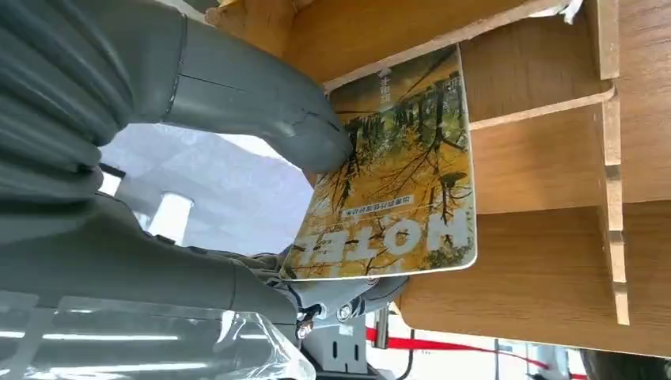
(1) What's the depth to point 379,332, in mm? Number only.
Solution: 1359
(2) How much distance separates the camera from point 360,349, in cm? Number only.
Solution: 112.1
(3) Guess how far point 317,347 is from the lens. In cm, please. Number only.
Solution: 100.4
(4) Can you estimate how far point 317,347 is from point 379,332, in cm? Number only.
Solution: 43.3
